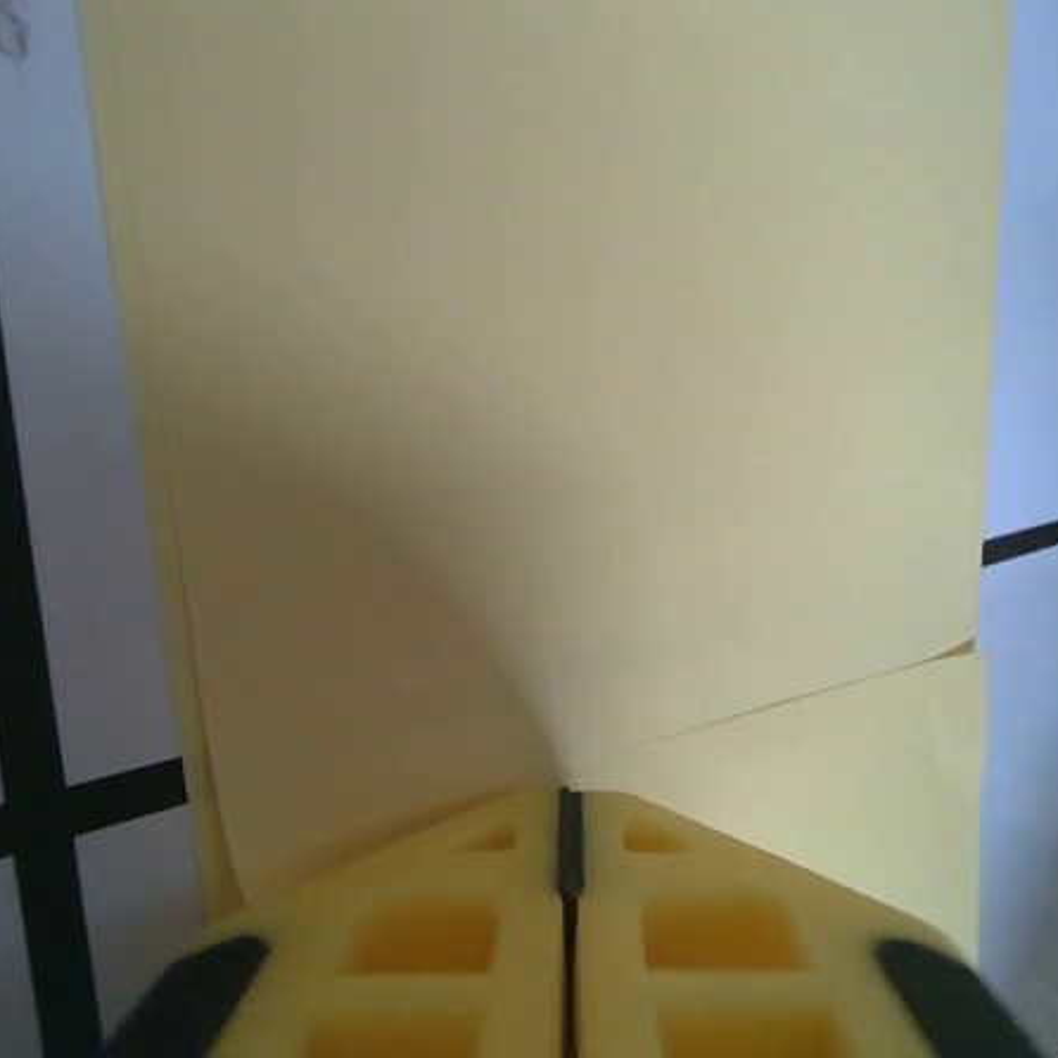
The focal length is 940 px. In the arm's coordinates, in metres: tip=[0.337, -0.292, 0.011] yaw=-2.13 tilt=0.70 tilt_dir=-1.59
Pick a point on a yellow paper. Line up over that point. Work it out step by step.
Yellow paper: at (553, 252)
Going straight down, the gripper lands at: (556, 825)
Gap right in the picture ~ -0.001 m
Gap up in the picture ~ 0.057 m
Picture right, in the arm's axes = (cos(yaw), sin(yaw)) = (cos(-2.13), sin(-2.13)) = (-0.531, -0.848)
Picture up, in the arm's axes = (-sin(yaw), cos(yaw)) = (0.848, -0.531)
Move = gap right * picture right + gap up * picture up = -0.001 * (-0.531, -0.848) + 0.057 * (0.848, -0.531) = (0.049, -0.029) m
Target = tip + move = (0.337, -0.292) + (0.049, -0.029) = (0.386, -0.321) m
Length of the move = sqrt(0.049**2 + (-0.029)**2) = 0.057 m
Lined up before the move (within 0.02 m)? 0.057 >= 0.02, so no
